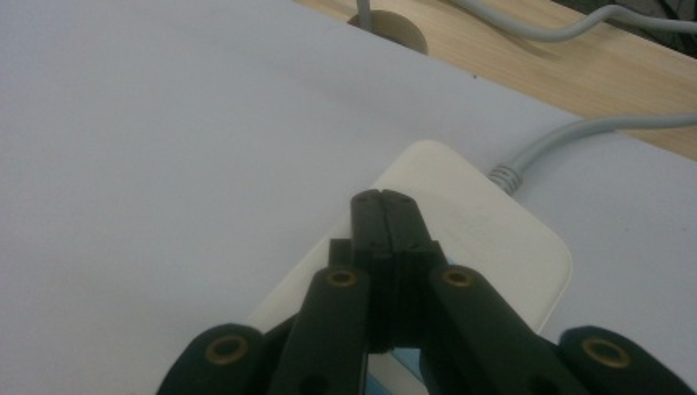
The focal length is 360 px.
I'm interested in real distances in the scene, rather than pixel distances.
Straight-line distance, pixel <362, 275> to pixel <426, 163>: 2.5 inches.
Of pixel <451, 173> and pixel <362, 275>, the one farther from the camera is pixel <451, 173>.
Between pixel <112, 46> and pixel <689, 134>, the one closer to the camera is pixel <112, 46>.
